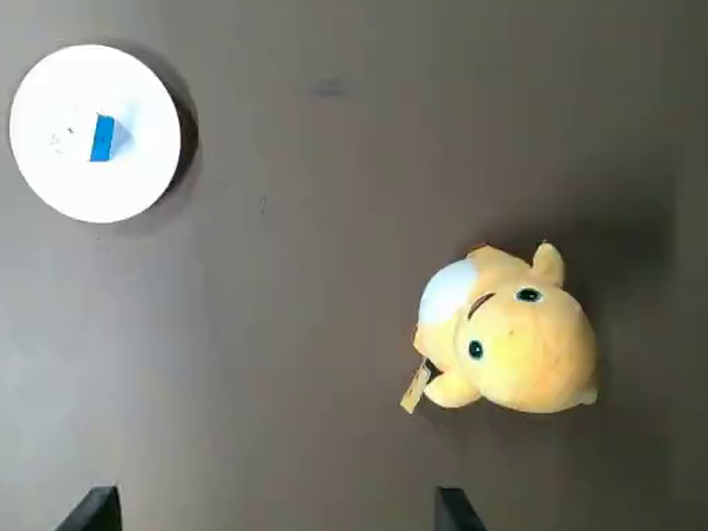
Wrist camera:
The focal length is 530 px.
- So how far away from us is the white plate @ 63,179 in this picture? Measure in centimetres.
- around 58.6 centimetres
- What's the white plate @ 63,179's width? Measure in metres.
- around 0.192 metres
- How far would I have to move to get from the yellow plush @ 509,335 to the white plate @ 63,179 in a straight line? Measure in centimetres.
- around 49.1 centimetres
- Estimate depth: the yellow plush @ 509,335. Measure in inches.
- around 16.1 inches
